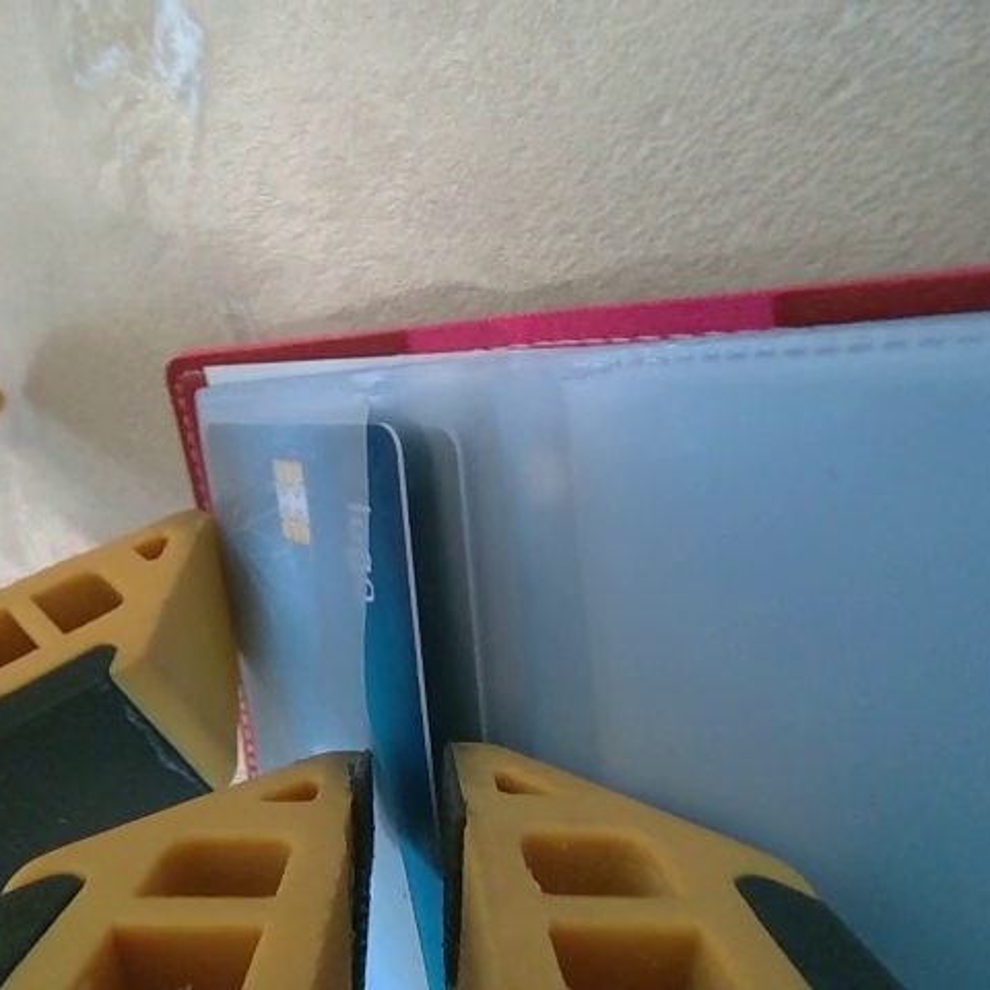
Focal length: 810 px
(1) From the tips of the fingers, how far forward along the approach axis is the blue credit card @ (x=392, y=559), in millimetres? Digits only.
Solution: 13
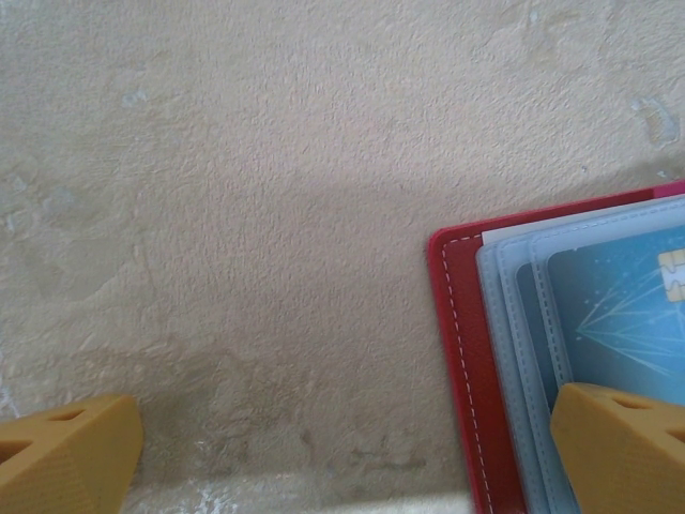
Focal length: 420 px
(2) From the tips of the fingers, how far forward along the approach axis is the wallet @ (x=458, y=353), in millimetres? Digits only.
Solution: 11
